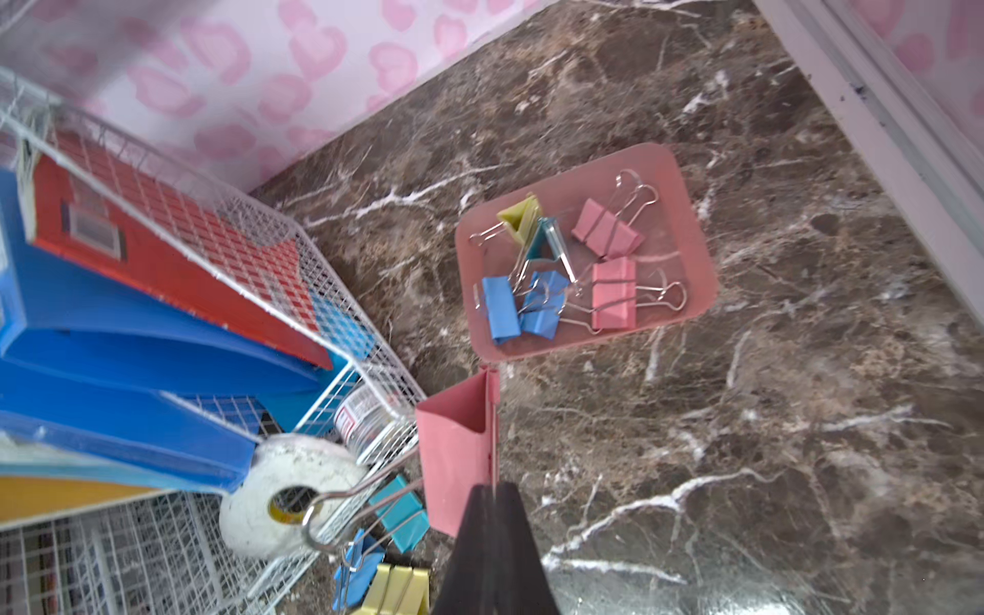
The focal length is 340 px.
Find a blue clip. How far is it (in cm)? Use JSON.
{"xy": [545, 298], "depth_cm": 28.6}
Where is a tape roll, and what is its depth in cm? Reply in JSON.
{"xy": [295, 459], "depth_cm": 27.6}
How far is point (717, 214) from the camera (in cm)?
27.6
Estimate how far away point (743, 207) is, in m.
0.270
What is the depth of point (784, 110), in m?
0.274
